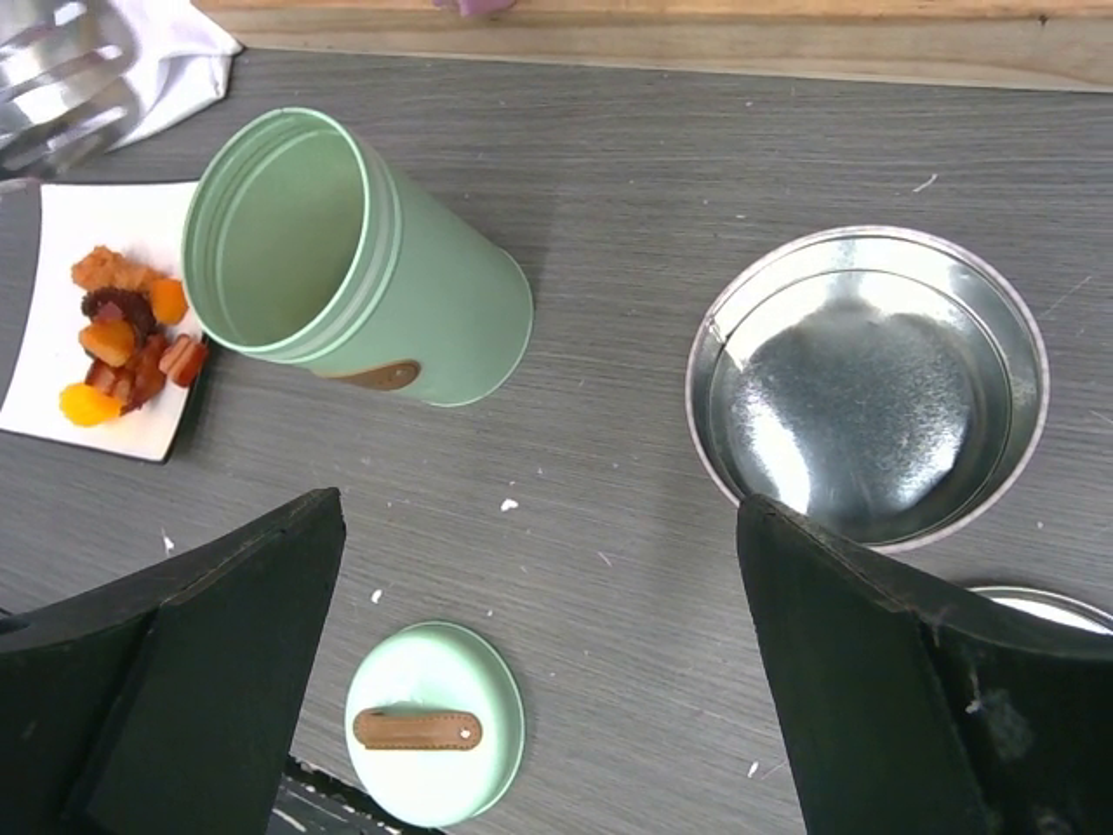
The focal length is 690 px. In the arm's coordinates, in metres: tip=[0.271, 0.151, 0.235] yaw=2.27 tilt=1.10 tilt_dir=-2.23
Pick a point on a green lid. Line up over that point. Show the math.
Green lid: at (435, 665)
Going straight down, the gripper lands at: (709, 532)
Error right in the picture ≈ -0.149 m
Error up in the picture ≈ -0.073 m
Picture right, in the arm's axes = (cos(yaw), sin(yaw)) = (cos(2.27), sin(2.27)) = (-0.644, 0.765)
Picture up, in the arm's axes = (-sin(yaw), cos(yaw)) = (-0.765, -0.644)
Move = error right × picture right + error up × picture up = -0.149 × (-0.644, 0.765) + (-0.073) × (-0.765, -0.644) = (0.152, -0.067) m
Goal = tip + move = (0.271, 0.151) + (0.152, -0.067) = (0.423, 0.084) m
Distance to move = √(0.152² + (-0.067)²) = 0.166 m
Lined up to begin with (within 0.02 m)? 0.166 ≥ 0.02, so no
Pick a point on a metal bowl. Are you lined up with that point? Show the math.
Metal bowl: at (866, 387)
Going straight down, the gripper lands at: (709, 532)
Error right in the picture ≈ 0.079 m
Error up in the picture ≈ 0.066 m
Picture right, in the arm's axes = (cos(yaw), sin(yaw)) = (cos(2.27), sin(2.27)) = (-0.644, 0.765)
Picture up, in the arm's axes = (-sin(yaw), cos(yaw)) = (-0.765, -0.644)
Move = error right × picture right + error up × picture up = 0.079 × (-0.644, 0.765) + 0.066 × (-0.765, -0.644) = (-0.101, 0.018) m
Goal = tip + move = (0.271, 0.151) + (-0.101, 0.018) = (0.170, 0.169) m
Distance to move = √((-0.101)² + 0.018²) = 0.103 m
Lined up (within 0.02 m)? 0.103 ≥ 0.02, so no
